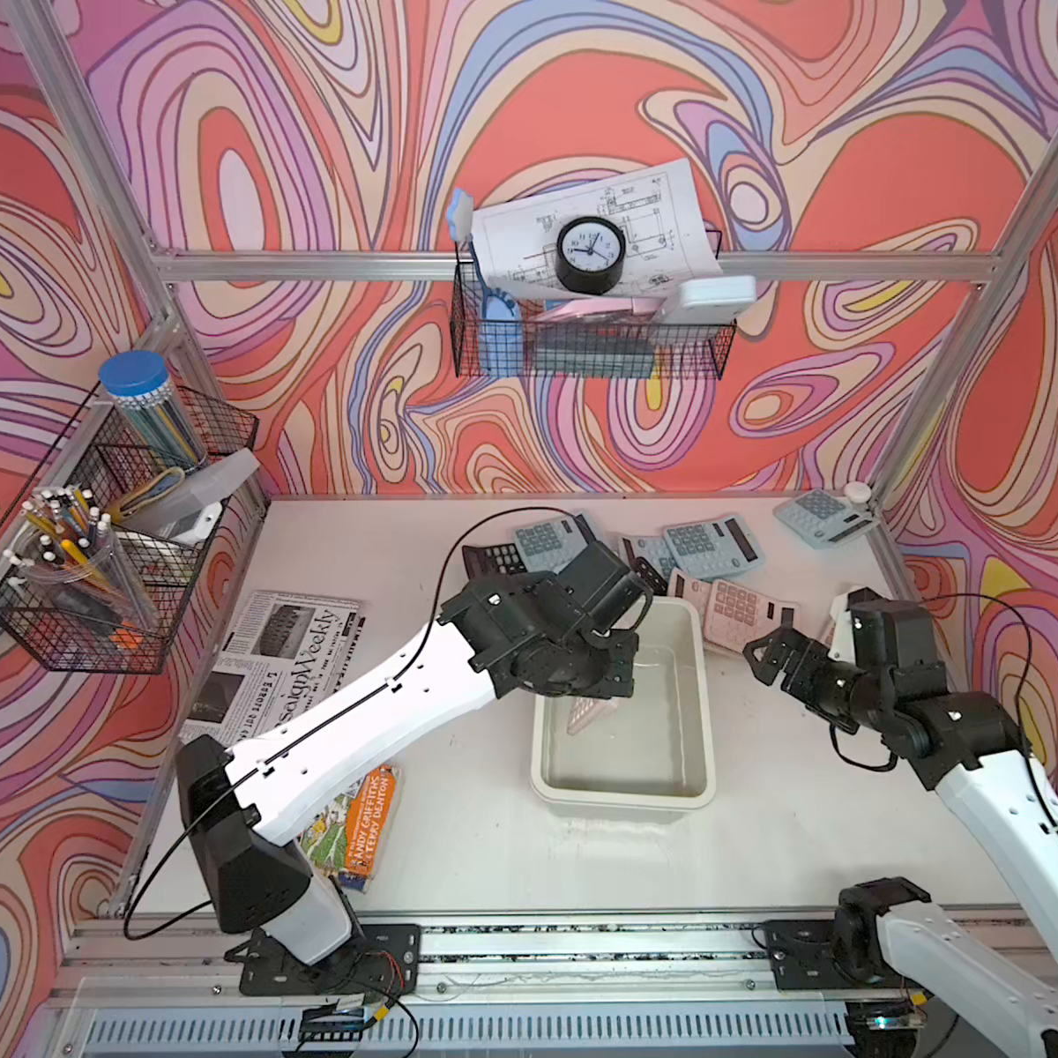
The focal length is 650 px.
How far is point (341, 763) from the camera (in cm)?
42.4
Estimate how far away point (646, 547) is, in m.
1.120
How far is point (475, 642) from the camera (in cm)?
46.5
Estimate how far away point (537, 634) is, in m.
0.468
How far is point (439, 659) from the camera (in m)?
0.461
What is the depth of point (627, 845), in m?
0.838
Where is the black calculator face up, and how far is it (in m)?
(490, 562), 1.099 m
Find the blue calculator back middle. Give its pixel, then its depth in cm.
(716, 548), 111.0 cm
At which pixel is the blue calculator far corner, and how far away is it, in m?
(821, 518), 1.167 m
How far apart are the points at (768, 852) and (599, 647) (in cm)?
46.1
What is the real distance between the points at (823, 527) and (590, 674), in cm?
74.8
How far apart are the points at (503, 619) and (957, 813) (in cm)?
39.3
